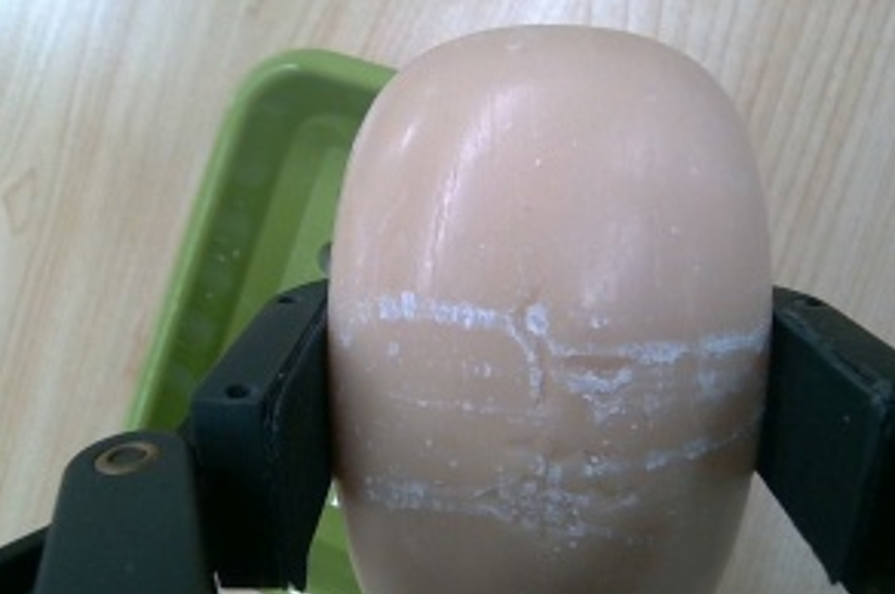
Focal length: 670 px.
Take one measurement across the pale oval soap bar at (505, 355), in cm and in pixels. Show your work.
Physical size: about 5.1 cm
Edges: (332, 355), (764, 355)
Size in the image = 764 - 332 = 432 px
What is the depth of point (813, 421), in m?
0.08
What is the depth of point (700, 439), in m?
0.07
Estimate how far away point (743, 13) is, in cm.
17.7
